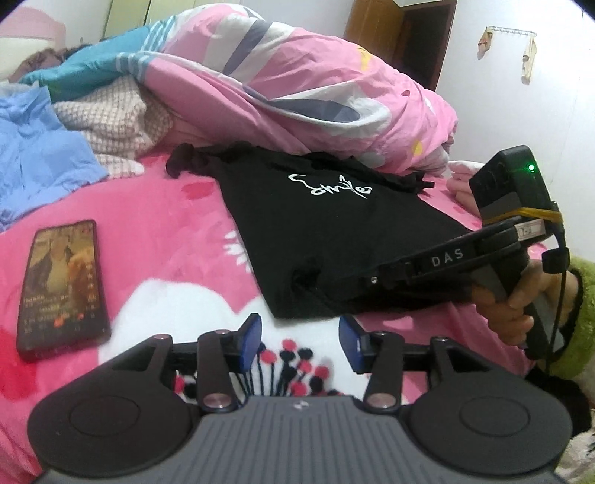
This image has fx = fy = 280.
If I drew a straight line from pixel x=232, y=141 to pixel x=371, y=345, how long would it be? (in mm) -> 508 mm.
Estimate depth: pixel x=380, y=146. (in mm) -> 608 mm.
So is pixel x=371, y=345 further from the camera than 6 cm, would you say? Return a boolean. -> True
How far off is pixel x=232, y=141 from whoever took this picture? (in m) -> 0.510 m.
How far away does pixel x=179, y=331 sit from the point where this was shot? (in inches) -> 6.4 in.
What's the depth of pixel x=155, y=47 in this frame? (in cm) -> 56.3 cm.
